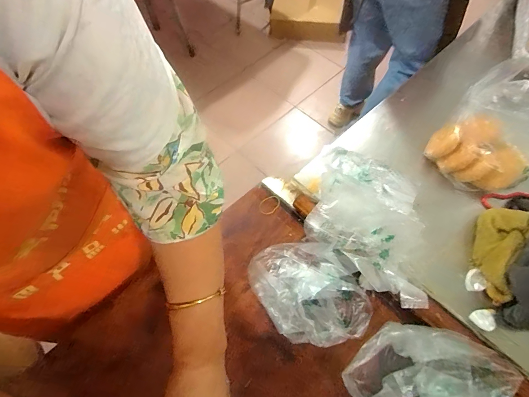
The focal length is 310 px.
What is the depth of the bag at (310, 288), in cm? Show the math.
Opposite edges: (254, 294), (367, 294)
Real size ≈ 18.1 cm
Apparent size = 367 − 254 = 113 px
Distance from the camera = focal length × real size / apparent size = 310 × 18.1 / 113 = 49.7 cm
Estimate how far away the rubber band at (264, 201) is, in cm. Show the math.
Opposite edges: (259, 205), (280, 205)
Real size ≈ 4.2 cm
Apparent size = 280 − 259 = 21 px
Distance from the camera = focal length × real size / apparent size = 310 × 4.2 / 21 = 62.0 cm
